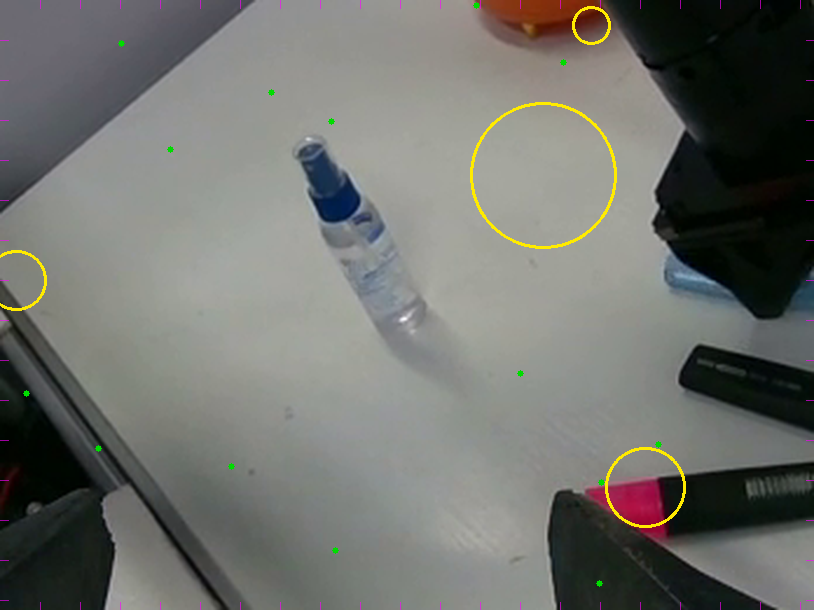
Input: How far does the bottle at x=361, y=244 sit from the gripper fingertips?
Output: around 33.1cm
